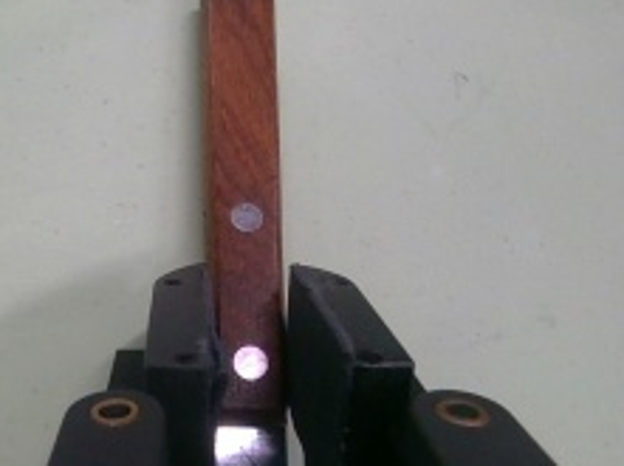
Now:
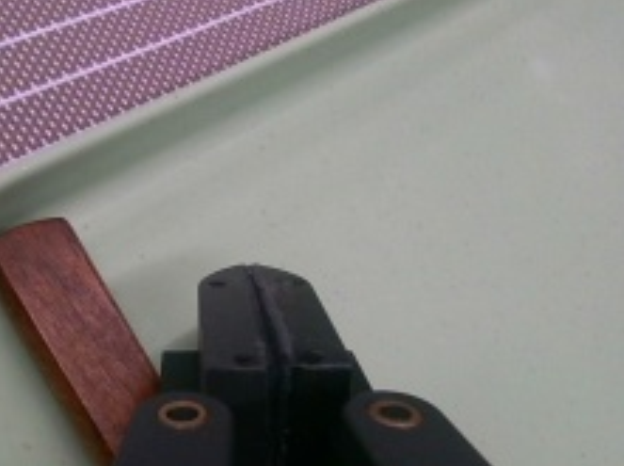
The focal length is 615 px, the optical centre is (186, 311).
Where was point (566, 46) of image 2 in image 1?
out of view
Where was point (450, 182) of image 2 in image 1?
[158, 56]
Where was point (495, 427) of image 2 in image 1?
hidden
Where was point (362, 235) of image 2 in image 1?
[32, 108]
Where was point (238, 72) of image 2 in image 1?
out of view
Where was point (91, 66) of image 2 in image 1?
out of view
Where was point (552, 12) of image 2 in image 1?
out of view
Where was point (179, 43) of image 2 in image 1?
out of view
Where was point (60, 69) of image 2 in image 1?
out of view
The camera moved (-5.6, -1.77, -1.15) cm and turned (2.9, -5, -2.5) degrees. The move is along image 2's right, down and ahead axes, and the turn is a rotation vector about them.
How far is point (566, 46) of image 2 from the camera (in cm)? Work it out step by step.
Match in image 1: out of view, so can't triangulate
Estimated depth: about 18.6 cm
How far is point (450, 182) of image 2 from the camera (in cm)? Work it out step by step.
Match in image 1: (158, 56)
Lens distortion: small
Without the rotation = (158, 56) rotated by (-2.9, 5, 2.5) degrees = (222, 92)
Parallax in x = 222 - 450 = -228 px
Pixels from centre = 222 - 186 = 36 px
Depth = (focal length * move right - pixels from centre * move ahead) / parallax = (615 * (-5.6) - 36 * (-1.15)) / (-228) = (-3444 - (-41.4)) / (-228) = -3402.6 / (-228) = 14.9 cm
